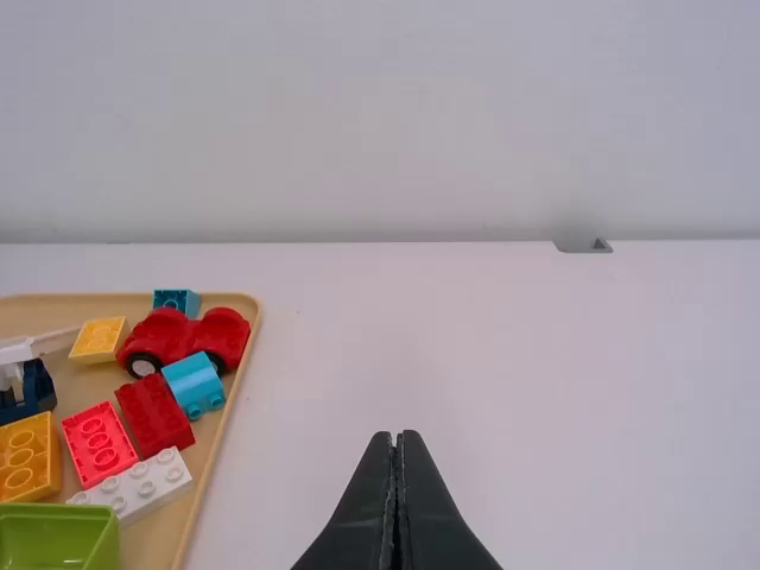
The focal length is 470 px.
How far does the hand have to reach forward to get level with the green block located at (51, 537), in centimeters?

8.0 cm

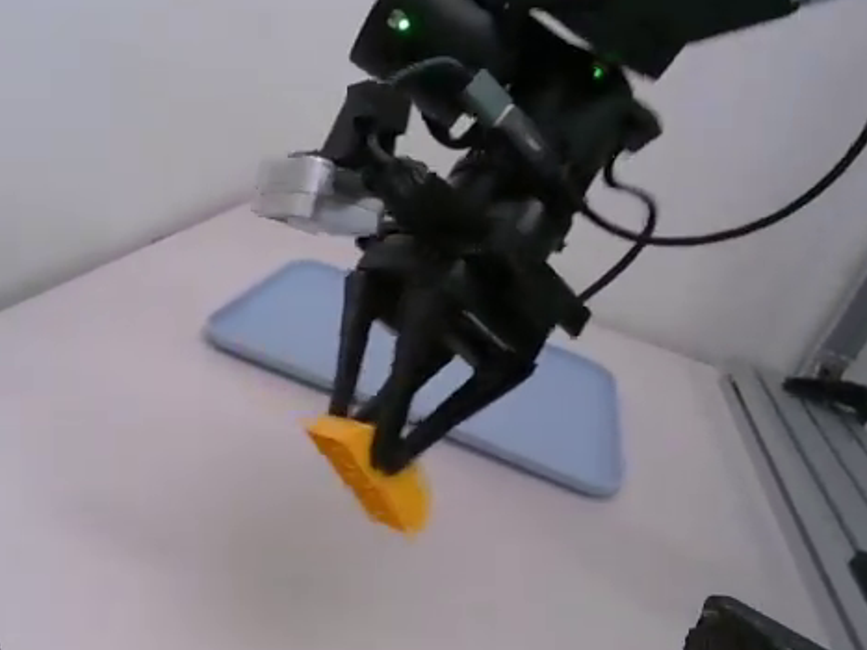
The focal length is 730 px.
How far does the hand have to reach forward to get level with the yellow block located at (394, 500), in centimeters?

18.5 cm

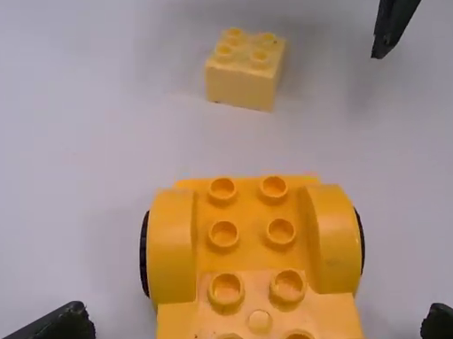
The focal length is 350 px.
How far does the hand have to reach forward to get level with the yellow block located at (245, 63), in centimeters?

9.5 cm

